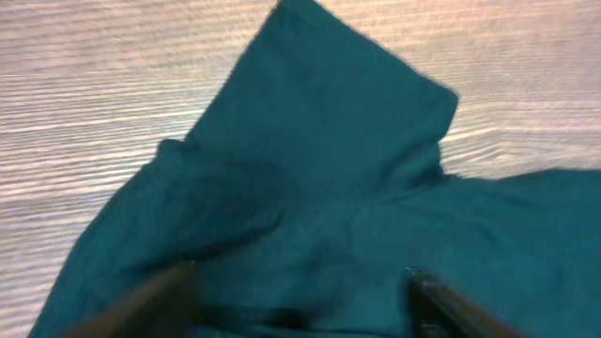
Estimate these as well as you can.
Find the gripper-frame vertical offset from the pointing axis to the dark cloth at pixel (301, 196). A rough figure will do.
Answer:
3 cm down
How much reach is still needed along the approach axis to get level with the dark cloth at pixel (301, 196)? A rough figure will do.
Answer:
10 cm
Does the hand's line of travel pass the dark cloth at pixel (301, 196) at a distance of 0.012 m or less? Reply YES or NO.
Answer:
NO
